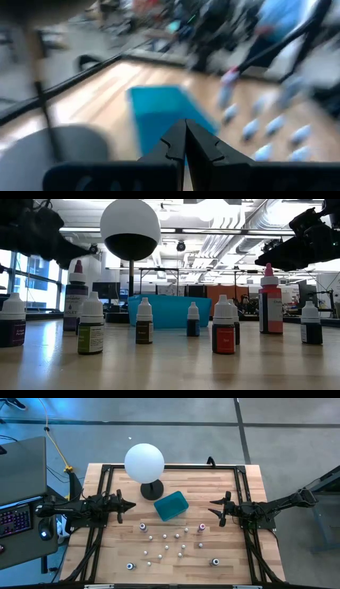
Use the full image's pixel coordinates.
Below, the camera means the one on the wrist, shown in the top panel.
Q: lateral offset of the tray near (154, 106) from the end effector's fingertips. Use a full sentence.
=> Seen from the wrist camera, the tray near (154, 106) is offset from the fingertips by 53 millimetres left.
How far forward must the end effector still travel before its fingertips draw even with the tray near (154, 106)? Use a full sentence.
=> The fingertips would draw even with the tray near (154, 106) after a forward move of 292 millimetres.
